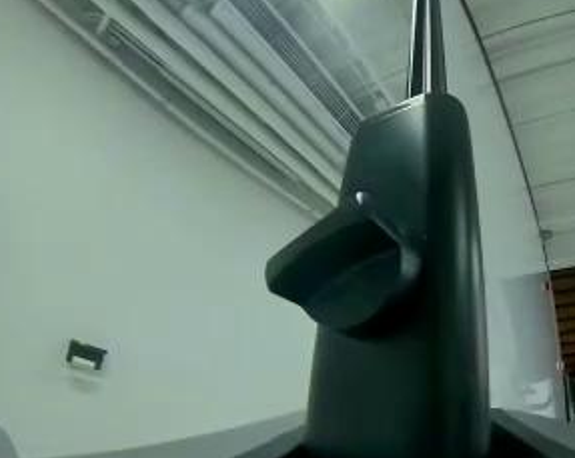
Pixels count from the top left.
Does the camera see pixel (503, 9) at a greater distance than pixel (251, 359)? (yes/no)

no

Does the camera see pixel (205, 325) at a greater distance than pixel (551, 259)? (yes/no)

no

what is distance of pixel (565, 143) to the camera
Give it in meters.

I'd estimate 1.48 metres.

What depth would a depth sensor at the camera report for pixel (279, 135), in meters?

1.95 metres or so.

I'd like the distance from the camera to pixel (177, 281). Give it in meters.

Around 1.73 metres.

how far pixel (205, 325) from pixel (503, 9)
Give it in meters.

Around 2.28 metres, point to point.

